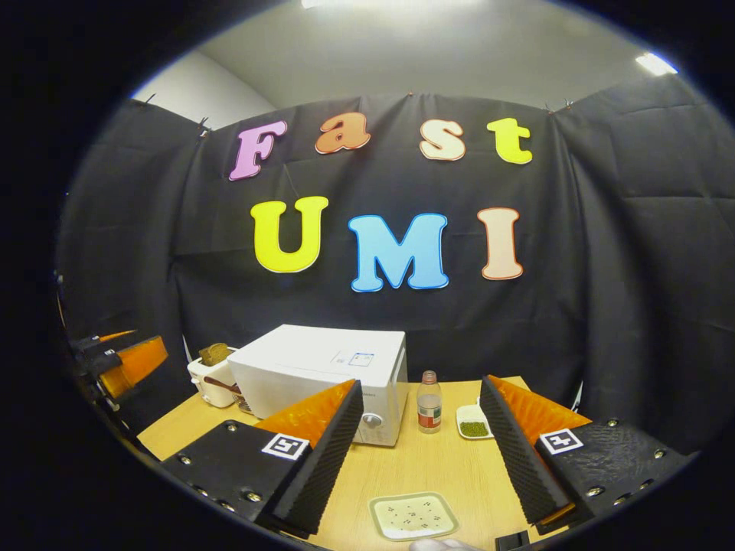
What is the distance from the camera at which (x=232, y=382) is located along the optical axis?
612mm

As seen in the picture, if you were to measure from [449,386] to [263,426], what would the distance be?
745 mm

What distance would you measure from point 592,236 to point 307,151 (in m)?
1.195

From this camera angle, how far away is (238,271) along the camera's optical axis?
0.900 metres

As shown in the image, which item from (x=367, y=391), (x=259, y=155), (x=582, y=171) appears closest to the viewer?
(x=367, y=391)

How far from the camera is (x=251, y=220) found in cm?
90.7

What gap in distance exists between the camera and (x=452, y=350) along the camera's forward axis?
2.733 feet

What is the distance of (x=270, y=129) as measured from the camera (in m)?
0.896

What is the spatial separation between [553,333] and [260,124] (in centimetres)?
169.7

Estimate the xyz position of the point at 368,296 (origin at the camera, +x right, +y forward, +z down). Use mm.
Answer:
(3, 881, 85)

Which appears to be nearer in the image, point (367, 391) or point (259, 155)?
point (367, 391)

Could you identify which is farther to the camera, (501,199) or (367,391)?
(501,199)

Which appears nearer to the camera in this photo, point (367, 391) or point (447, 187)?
point (367, 391)

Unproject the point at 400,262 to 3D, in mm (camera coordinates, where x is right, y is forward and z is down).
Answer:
(117, 859, -54)

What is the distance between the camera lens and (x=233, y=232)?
900 mm

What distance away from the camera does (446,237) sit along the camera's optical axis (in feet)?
2.704

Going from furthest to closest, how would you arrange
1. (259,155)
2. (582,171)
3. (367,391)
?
(259,155), (582,171), (367,391)

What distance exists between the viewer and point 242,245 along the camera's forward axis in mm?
903

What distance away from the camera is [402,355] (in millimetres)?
585

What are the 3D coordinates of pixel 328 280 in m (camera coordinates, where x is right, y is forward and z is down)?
(-0.143, 0.897, 0.020)

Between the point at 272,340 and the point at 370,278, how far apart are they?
0.414m

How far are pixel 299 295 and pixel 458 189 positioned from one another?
74.1 centimetres

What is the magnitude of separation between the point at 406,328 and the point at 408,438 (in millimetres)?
462
